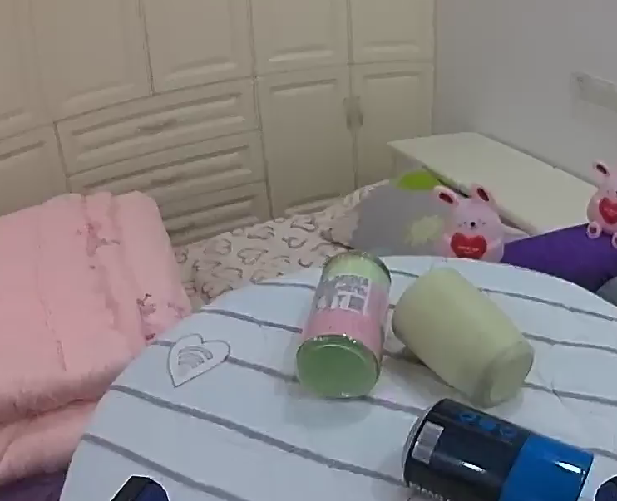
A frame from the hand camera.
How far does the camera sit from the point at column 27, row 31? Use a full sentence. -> Along the camera's viewing axis, the point at column 27, row 31 is 155 cm out.
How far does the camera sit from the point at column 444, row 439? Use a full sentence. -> Along the camera's viewing axis, the point at column 444, row 439 is 28 cm out.
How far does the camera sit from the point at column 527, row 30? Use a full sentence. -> Along the camera's viewing axis, the point at column 527, row 30 is 151 cm out.
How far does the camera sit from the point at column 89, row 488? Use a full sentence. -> Along the camera's viewing axis, the point at column 89, row 488 is 34 cm out.
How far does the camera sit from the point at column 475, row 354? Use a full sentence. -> Along the camera's viewing axis, the point at column 475, row 354 is 36 cm out.
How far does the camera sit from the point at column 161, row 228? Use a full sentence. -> Along the camera's viewing axis, the point at column 161, row 228 is 142 cm out.
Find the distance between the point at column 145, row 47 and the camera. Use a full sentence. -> The depth of the point at column 145, row 47 is 174 cm.
